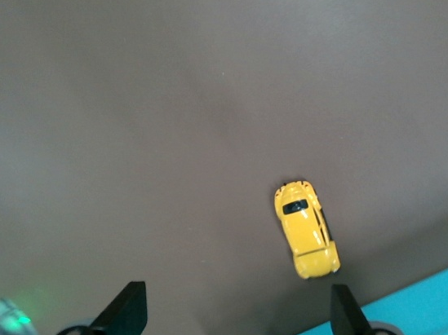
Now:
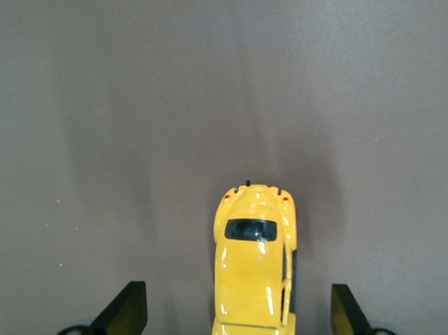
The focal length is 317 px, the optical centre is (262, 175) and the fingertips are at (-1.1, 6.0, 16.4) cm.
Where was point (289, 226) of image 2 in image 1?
[313, 198]
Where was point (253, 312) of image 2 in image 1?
[310, 245]
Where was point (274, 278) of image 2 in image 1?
[315, 225]
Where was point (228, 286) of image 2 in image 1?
[294, 238]
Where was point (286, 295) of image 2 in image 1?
[324, 231]
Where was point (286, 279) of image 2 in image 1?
[321, 223]
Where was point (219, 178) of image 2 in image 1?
[268, 186]
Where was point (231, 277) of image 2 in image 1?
[294, 233]
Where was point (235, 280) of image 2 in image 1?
[296, 234]
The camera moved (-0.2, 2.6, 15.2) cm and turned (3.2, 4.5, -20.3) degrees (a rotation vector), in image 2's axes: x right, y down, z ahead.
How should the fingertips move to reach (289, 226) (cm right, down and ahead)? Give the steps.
Match in image 1: (313, 198)
Lens distortion: small, but the shift is too small to rely on once the turn is undone
Depth by eye ≈ 16.1 cm
Right of the camera = (x - centre x) * depth / focal length = (289 - 262) * 16.1 / 317 = 1.4 cm
Down from the camera = (y - centre y) * depth / focal length = (226 - 175) * 16.1 / 317 = 2.6 cm
From the fingertips = (right, down, depth) - fingertips = (1.4, 2.6, 16.1) - (-1.1, 6.0, 16.4) = (2.5, -3.4, -0.3) cm
Between the fingers? no
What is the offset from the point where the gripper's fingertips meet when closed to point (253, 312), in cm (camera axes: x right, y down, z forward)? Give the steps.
Match in image 1: (310, 245)
Lens distortion: small
Without the rotation = (310, 245) rotated by (-3.2, -4.5, 20.3) degrees = (255, 271)
Shift in y = 271 - 312 = -41 px
Pixels from centre = 271 - 175 = 96 px
Depth = (focal length * move down - pixels from centre * move ahead) / shift = (317 * 2.6 - 96 * 15.2) / (-41) = (824.2 - 1459.2) / (-41) = -635 / (-41) = 15.5 cm
Right of the camera = (x - centre x) * depth / focal length = (253 - 262) * 15.5 / 317 = -0.4 cm
Down from the camera = (y - centre y) * depth / focal length = (312 - 175) * 15.5 / 317 = 6.7 cm
From the fingertips = (right, down, depth) - fingertips = (-0.4, 6.7, 15.5) - (-1.1, 6.0, 16.4) = (0.7, 0.7, -0.9) cm
Between the fingers? yes
